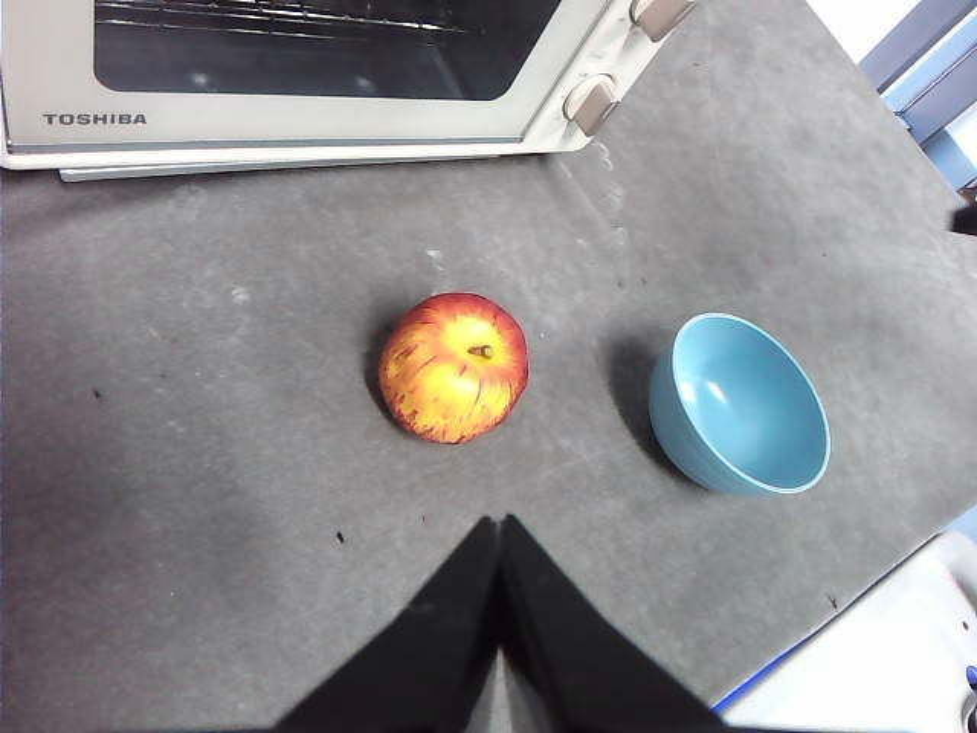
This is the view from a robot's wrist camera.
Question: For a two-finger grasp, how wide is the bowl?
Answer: 11.4 centimetres

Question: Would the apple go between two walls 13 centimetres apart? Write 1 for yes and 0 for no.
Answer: 1

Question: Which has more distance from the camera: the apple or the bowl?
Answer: the bowl

